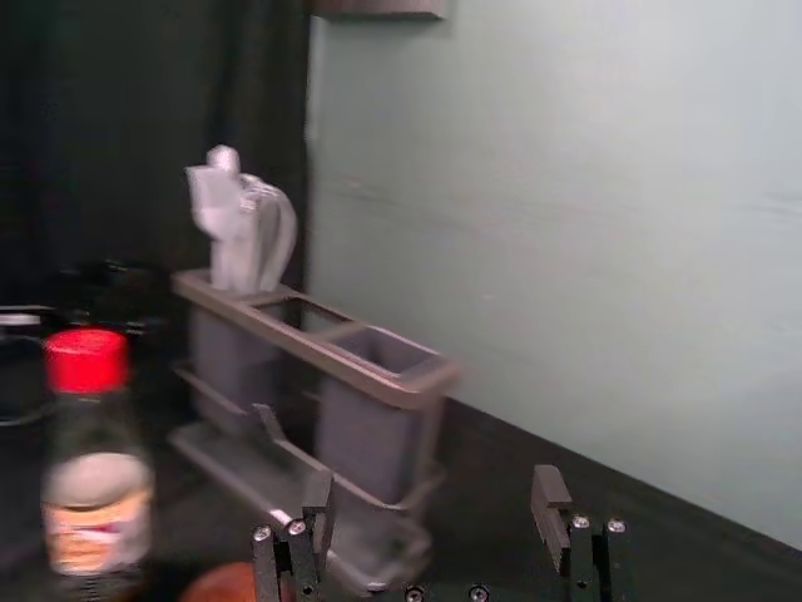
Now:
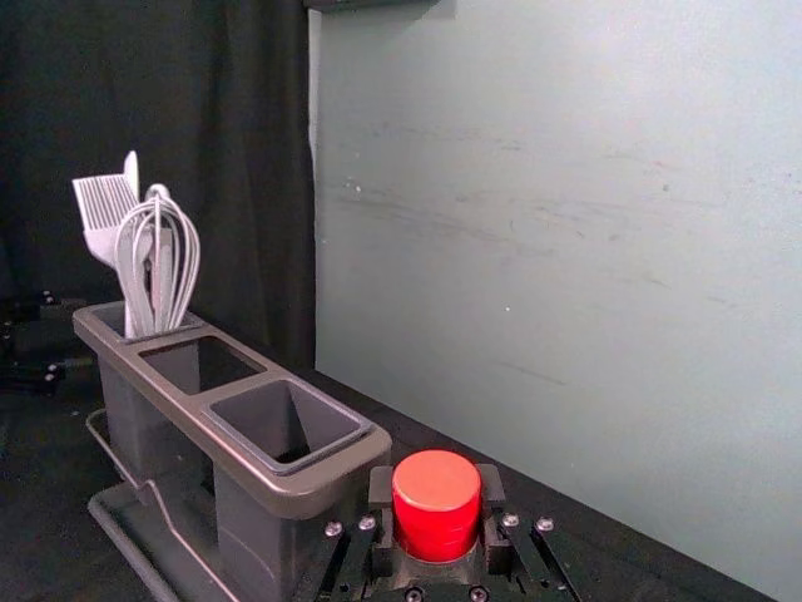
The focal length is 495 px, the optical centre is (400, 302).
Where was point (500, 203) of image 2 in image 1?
[486, 203]
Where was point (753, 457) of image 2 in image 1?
[689, 420]
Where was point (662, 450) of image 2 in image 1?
[617, 417]
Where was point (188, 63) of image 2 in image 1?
[203, 59]
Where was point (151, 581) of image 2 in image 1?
[242, 490]
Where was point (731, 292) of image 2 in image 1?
[676, 284]
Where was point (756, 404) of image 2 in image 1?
[693, 376]
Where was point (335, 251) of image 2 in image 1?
[328, 241]
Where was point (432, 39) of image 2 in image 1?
[431, 55]
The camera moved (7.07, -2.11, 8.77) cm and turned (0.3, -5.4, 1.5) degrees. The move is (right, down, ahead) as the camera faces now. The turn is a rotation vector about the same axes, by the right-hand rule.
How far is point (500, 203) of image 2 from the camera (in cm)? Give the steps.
Match in image 1: (486, 203)
Lens distortion: small
Corrected for the turn = (486, 203) rotated by (-0.3, 5.4, -1.5) degrees = (532, 201)
Disparity in x = 532 - 500 = 32 px
Pixels from centre = 532 - 400 = 132 px
Depth = (focal length * move right - pixels from centre * move ahead) / disparity = (495 * 7.07 - 132 * 8.77) / 32 = (3499.65 - 1157.64) / 32 = 2342.01 / 32 = 73.2 cm
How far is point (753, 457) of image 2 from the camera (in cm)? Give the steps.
Match in image 1: (689, 420)
Lens distortion: small
Corrected for the turn = (689, 420) rotated by (-0.3, 5.4, -1.5) degrees = (759, 422)
Disparity in y = 422 - 457 = -35 px
Pixels from centre = 422 - 302 = 120 px
Depth = (focal length * move down - pixels from centre * move ahead) / disparity = (495 * (-2.11) - 120 * 8.77) / (-35) = (-1044.45 - 1052.4) / (-35) = -2096.85 / (-35) = 59.9 cm
